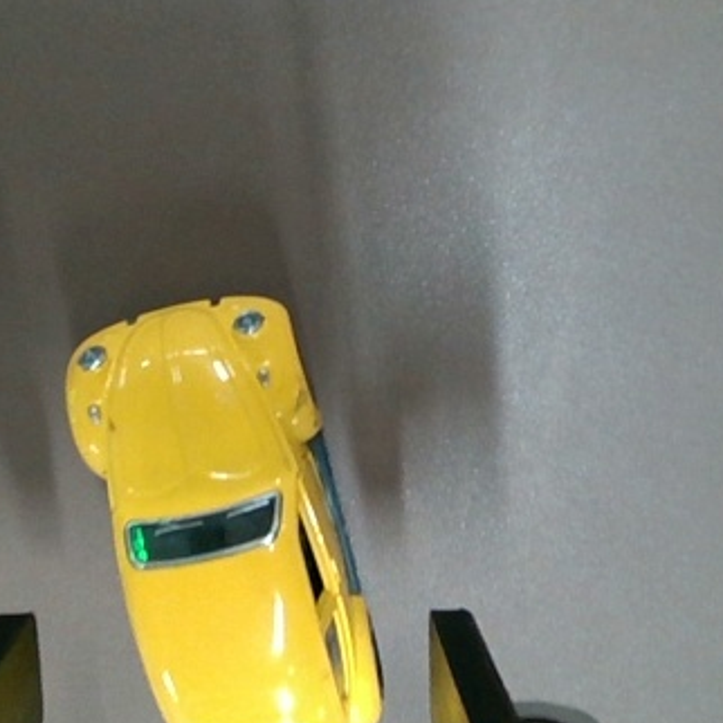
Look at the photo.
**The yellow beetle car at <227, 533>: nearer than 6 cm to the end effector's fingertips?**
Yes.

